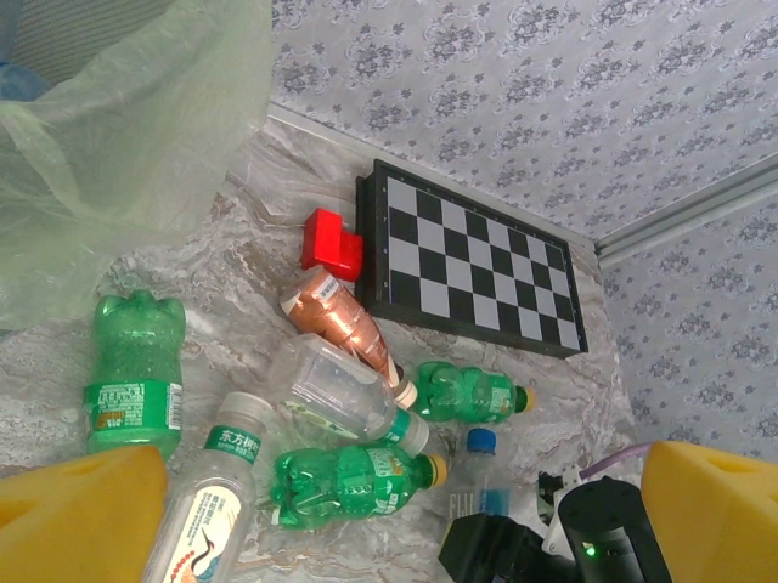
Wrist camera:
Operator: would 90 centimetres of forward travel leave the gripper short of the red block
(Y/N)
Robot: N
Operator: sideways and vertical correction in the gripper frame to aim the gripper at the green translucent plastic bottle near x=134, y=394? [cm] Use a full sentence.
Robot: Move the gripper 17.4 centimetres to the left and 12.2 centimetres down.
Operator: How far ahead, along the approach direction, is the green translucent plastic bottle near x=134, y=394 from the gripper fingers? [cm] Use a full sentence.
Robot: The gripper's remaining advance to be level with the green translucent plastic bottle near x=134, y=394 is 18.0 centimetres.
